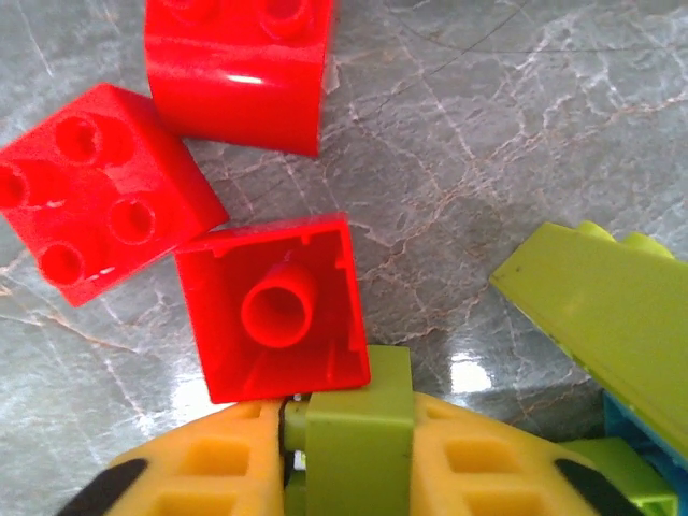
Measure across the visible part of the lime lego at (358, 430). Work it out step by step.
Physical size ≈ 2.3 cm
Edges: (281, 430), (413, 430)
Size in the image = 413 - 281 = 132 px
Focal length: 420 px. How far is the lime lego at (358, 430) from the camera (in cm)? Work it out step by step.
Distance = focal length * physical size / size in the image = 420 * 2.3 / 132 = 7.3 cm
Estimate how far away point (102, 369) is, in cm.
10.6
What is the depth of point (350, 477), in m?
0.074
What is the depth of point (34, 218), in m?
0.079
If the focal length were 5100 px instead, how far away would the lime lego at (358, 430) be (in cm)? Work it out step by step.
Distance = focal length * physical size / size in the image = 5100 * 2.3 / 132 = 88.9 cm
